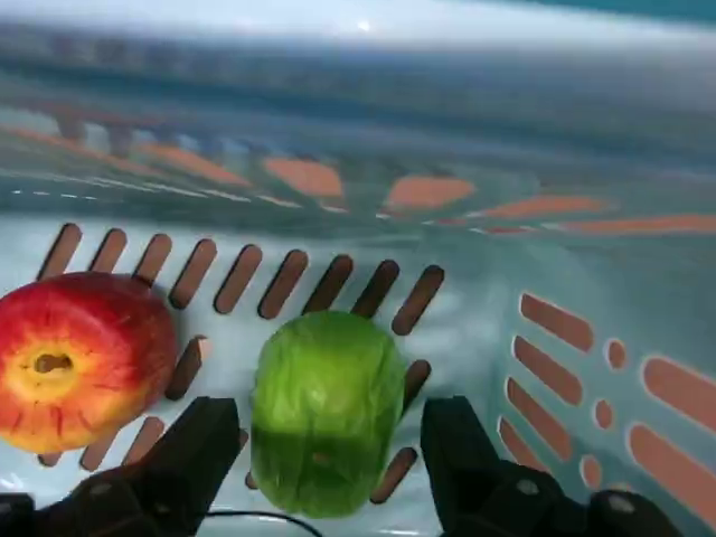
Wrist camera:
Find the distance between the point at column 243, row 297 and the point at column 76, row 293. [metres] 0.069
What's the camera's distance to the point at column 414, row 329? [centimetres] 21.0
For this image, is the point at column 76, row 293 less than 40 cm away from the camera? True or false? True.
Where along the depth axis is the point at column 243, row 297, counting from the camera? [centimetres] 20.9
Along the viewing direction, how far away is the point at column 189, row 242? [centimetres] 20.5
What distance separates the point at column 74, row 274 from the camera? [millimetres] 177
